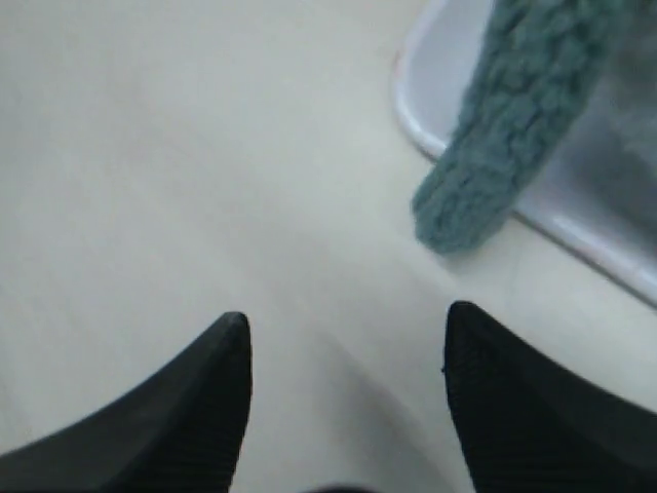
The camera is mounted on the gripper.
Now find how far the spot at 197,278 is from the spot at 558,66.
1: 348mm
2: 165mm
2
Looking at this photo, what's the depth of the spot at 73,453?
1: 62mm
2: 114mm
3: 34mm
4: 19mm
1
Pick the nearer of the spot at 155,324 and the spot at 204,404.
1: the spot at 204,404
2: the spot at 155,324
1
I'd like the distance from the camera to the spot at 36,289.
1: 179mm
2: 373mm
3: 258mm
3
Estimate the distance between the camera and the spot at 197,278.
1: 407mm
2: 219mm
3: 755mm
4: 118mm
2
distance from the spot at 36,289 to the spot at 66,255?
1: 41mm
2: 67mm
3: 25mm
3
